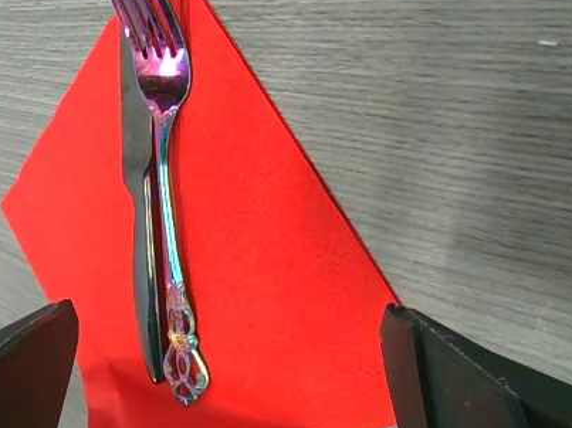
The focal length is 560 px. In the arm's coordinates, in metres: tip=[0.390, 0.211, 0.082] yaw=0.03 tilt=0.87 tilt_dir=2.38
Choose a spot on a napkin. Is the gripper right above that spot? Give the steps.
Napkin: pixel (288, 291)
Going straight down, the gripper lands at: (347, 261)
Error right in the picture ~ -0.026 m
Error up in the picture ~ -0.018 m
Picture right, in the arm's axes = (cos(yaw), sin(yaw)) = (cos(0.03), sin(0.03)) = (1.000, 0.030)
Picture up, in the arm's axes = (-sin(yaw), cos(yaw)) = (-0.030, 1.000)
Move = error right * picture right + error up * picture up = -0.026 * (1.000, 0.030) + (-0.018) * (-0.030, 1.000) = (-0.025, -0.019) m
New position = tip + move = (0.390, 0.211) + (-0.025, -0.019) = (0.365, 0.192) m
Distance to move = sqrt((-0.025)**2 + (-0.019)**2) = 0.031 m
Lined up (within 0.02 m)? 0.031 >= 0.02, so no
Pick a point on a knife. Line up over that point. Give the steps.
Knife: pixel (134, 114)
Going straight down, the gripper lands at: (347, 261)
Error right in the picture ~ -0.104 m
Error up in the picture ~ 0.046 m
Picture right, in the arm's axes = (cos(yaw), sin(yaw)) = (cos(0.03), sin(0.03)) = (1.000, 0.030)
Picture up, in the arm's axes = (-sin(yaw), cos(yaw)) = (-0.030, 1.000)
Move = error right * picture right + error up * picture up = -0.104 * (1.000, 0.030) + 0.046 * (-0.030, 1.000) = (-0.105, 0.043) m
New position = tip + move = (0.390, 0.211) + (-0.105, 0.043) = (0.285, 0.254) m
Distance to move = sqrt((-0.105)**2 + 0.043**2) = 0.113 m
Lined up before moving (within 0.02 m)? 0.113 >= 0.02, so no
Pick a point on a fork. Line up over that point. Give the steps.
Fork: pixel (154, 33)
Going straight down, the gripper lands at: (347, 261)
Error right in the picture ~ -0.083 m
Error up in the picture ~ 0.078 m
Picture right, in the arm's axes = (cos(yaw), sin(yaw)) = (cos(0.03), sin(0.03)) = (1.000, 0.030)
Picture up, in the arm's axes = (-sin(yaw), cos(yaw)) = (-0.030, 1.000)
Move = error right * picture right + error up * picture up = -0.083 * (1.000, 0.030) + 0.078 * (-0.030, 1.000) = (-0.085, 0.076) m
New position = tip + move = (0.390, 0.211) + (-0.085, 0.076) = (0.305, 0.287) m
Distance to move = sqrt((-0.085)**2 + 0.076**2) = 0.114 m
Lined up before moving (within 0.02 m)? 0.114 >= 0.02, so no
